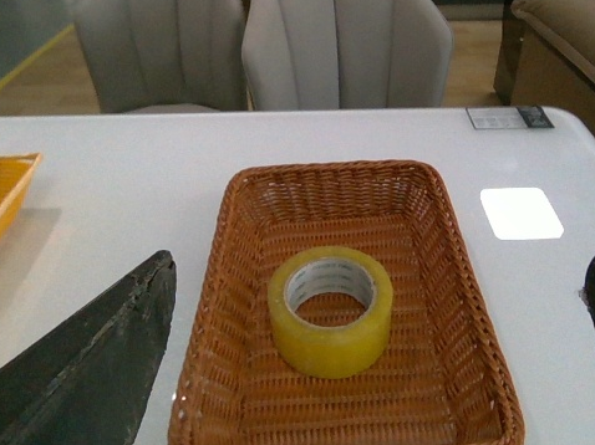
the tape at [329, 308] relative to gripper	Left 1.9 cm, then down 29.9 cm, then forward 26.6 cm.
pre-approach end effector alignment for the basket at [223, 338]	Left 10.7 cm, then down 27.3 cm.
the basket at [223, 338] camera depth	41.7 cm.
